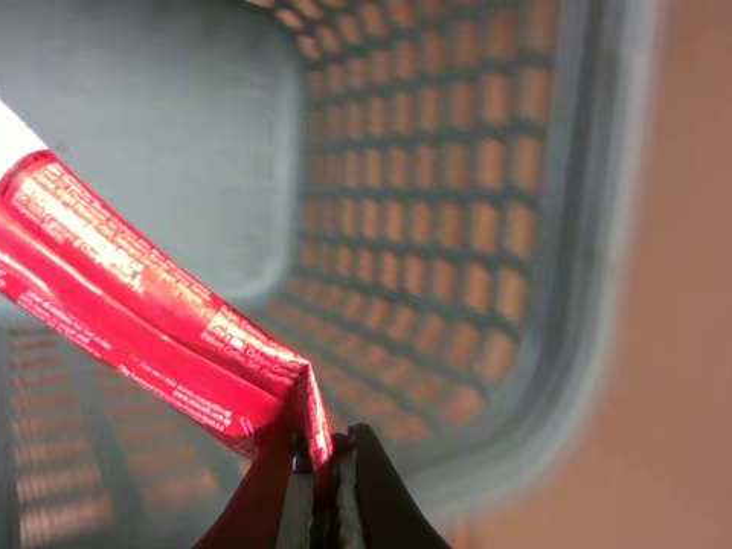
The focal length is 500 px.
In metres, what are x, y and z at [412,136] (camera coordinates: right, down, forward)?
(0.029, -0.088, 0.319)

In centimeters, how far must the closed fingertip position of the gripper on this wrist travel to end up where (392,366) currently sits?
20.5

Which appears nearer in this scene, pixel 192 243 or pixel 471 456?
pixel 471 456

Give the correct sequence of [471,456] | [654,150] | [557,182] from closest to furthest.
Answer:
[471,456] < [557,182] < [654,150]

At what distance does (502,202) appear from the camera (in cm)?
27.7

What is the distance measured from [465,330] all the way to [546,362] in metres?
0.047

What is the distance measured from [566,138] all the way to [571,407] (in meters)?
0.132

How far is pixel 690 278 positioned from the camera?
47.1 centimetres

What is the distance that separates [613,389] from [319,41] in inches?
17.44

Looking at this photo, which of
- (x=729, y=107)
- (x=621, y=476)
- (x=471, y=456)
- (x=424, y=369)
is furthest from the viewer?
(x=621, y=476)

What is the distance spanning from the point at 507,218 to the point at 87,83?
0.276m

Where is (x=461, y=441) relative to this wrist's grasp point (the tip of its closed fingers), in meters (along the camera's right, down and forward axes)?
(0.053, 0.044, 0.140)

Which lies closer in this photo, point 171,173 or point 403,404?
point 403,404

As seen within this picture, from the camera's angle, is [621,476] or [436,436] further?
[621,476]

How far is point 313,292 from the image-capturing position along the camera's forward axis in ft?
1.254

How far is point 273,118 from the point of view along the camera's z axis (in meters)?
0.390

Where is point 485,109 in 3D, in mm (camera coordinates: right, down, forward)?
(65, -91, 279)

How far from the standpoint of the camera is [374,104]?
33.9 centimetres

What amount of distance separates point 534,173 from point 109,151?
0.268m

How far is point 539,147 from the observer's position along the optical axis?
26.0 centimetres

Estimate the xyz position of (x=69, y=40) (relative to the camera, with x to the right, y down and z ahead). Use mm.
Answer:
(-188, -149, 296)

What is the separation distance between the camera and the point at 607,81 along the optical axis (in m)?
0.237

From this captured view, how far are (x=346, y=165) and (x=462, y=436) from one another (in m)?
0.210

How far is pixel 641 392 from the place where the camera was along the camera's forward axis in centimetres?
50.9

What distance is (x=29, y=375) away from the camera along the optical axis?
0.799 feet

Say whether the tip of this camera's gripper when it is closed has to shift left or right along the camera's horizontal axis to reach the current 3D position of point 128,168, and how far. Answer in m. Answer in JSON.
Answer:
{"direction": "left", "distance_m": 0.156}

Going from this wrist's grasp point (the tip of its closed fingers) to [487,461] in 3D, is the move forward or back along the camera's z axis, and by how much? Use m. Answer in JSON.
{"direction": "forward", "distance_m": 0.130}
